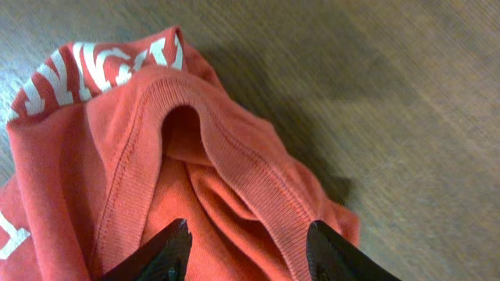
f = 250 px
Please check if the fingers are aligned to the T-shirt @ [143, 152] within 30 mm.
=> No.
